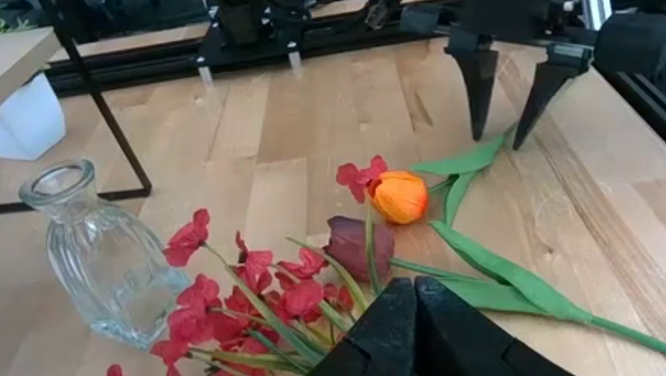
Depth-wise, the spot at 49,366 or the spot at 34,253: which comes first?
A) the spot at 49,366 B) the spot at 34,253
A

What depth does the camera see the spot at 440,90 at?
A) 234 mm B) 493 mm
B

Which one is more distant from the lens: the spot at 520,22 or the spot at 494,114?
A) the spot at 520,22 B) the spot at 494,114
B

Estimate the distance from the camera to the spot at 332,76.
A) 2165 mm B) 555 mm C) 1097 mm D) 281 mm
B

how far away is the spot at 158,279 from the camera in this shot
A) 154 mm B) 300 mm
B

